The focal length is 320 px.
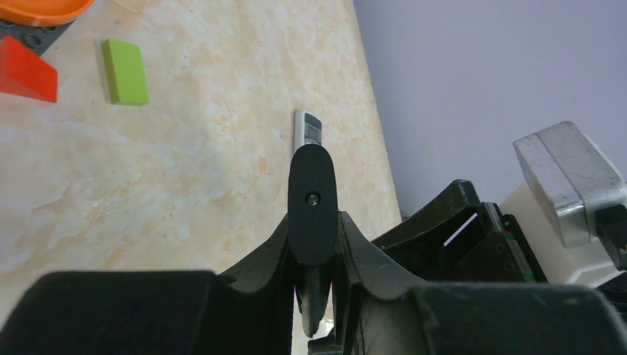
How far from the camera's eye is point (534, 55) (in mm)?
626

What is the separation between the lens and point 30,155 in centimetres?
21.4

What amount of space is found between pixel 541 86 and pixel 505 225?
607 mm

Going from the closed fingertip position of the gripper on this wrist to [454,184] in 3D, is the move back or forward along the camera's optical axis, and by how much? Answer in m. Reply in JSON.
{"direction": "forward", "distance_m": 0.039}

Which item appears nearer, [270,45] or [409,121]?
[270,45]

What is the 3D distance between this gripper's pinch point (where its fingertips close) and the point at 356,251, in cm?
4.6

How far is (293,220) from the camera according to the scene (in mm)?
93

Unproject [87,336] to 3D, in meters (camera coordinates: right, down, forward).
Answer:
(-0.022, 0.015, 0.030)

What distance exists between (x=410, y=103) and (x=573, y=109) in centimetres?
31.9

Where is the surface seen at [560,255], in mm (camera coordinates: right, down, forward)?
(111, 36, 144)

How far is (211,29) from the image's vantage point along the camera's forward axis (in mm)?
357

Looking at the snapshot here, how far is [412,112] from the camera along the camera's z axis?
775mm

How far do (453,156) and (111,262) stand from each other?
71.3 centimetres

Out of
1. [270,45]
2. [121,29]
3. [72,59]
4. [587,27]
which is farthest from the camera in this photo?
[587,27]

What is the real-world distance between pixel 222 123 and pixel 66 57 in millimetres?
148

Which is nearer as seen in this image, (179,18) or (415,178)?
(179,18)

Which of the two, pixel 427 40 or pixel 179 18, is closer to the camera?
pixel 179 18

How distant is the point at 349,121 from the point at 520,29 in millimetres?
388

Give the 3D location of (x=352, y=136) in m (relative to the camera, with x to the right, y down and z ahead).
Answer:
(0.066, -0.080, 0.626)

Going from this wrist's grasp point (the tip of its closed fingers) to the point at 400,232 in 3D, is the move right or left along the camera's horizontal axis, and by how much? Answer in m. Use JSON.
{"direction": "right", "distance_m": 0.053}

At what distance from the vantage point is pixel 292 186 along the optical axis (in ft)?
0.316

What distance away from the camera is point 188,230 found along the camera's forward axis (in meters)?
0.307

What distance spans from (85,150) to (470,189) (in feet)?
0.897

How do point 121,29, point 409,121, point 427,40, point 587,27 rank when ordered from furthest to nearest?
point 409,121
point 427,40
point 587,27
point 121,29

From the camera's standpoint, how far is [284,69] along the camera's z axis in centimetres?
46.3

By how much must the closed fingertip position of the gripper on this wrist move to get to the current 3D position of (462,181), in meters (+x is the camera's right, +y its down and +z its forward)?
(0.084, -0.017, 0.038)

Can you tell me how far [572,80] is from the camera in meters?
0.607
